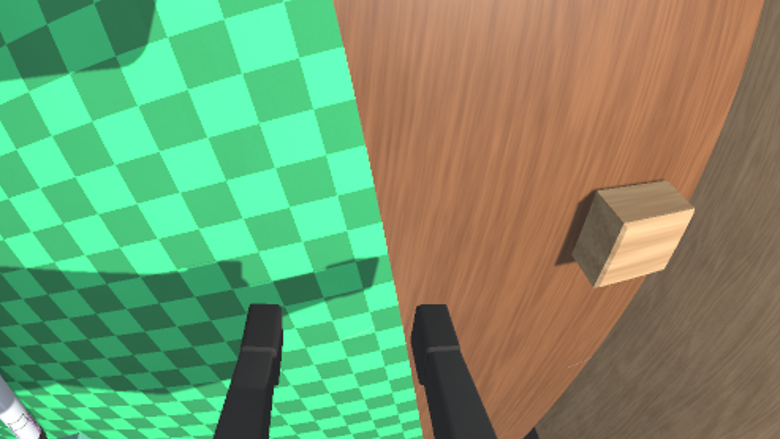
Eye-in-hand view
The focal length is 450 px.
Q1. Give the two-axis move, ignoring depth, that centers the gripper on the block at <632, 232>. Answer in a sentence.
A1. The gripper is lined up with the block at <632, 232> once it moves 9.5 centimeters to the right and 1.6 centimeters up.

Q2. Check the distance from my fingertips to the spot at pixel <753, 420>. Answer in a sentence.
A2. Distance from the claw tips to the spot at pixel <753, 420> is estimated at 38.3 centimeters.

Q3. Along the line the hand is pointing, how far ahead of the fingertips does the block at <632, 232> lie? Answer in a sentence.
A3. The forward offset of the block at <632, 232> from the gripper's fingertips along the gripper's pointing direction is 1.5 centimeters.

